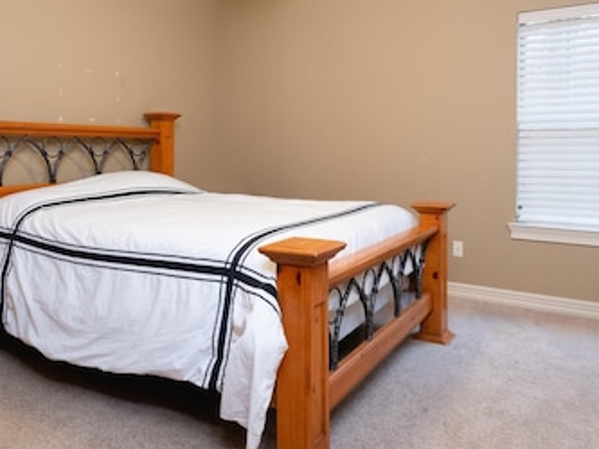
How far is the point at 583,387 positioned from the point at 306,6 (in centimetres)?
333

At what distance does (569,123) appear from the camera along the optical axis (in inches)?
139

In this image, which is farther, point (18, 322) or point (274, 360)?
point (18, 322)

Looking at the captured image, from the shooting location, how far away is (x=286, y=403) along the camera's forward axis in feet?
5.76

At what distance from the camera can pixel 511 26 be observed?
11.8 feet

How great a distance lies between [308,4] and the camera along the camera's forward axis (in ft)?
14.2

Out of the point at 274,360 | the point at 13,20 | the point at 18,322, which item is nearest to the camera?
the point at 274,360

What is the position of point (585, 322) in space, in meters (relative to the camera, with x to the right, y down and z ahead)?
(1.76, 0.59, 3.48)

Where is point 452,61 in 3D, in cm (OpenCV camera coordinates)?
(110, -118, 382)

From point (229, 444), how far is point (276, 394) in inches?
15.7

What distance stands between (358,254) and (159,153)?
240 cm

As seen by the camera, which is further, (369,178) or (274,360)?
(369,178)

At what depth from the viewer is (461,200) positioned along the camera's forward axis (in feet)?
12.8

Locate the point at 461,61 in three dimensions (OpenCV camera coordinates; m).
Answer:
(1.15, -1.17, 3.78)

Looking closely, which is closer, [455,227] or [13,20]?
[13,20]

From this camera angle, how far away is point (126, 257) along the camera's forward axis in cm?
214

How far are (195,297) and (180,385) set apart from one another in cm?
75

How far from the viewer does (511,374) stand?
8.88 ft

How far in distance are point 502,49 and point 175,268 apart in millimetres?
2810

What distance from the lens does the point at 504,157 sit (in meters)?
3.73

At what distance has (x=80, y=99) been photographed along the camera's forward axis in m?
3.62

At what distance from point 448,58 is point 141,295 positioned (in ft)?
9.29

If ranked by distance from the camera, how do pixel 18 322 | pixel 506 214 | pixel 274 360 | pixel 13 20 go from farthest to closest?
pixel 506 214, pixel 13 20, pixel 18 322, pixel 274 360
